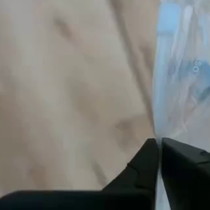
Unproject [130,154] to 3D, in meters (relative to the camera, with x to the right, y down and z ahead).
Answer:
(0.028, 0.052, 0.218)

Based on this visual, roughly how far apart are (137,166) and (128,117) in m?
0.148

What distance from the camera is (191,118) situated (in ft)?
0.710

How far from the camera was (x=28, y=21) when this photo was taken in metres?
0.216

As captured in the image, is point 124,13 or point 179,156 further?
point 124,13

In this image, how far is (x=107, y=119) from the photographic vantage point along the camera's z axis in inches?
8.57

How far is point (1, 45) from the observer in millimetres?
218

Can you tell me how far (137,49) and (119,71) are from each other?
0.098 feet

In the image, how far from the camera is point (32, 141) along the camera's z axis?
22.1cm

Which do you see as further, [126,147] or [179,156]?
[126,147]

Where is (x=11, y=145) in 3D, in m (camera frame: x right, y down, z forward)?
(-0.091, 0.041, 0.221)

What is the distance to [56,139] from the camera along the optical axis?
220 millimetres

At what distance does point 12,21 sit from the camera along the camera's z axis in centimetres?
21.7

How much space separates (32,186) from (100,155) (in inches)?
2.94

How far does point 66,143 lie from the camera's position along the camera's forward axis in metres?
0.220

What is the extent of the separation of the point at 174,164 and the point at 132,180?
2.3cm

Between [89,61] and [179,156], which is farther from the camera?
[89,61]

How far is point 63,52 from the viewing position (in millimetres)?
216

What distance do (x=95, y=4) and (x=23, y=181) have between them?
0.192 m

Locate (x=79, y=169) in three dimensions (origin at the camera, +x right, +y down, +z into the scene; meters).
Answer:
(-0.025, 0.067, 0.220)

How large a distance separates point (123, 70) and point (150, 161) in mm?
152
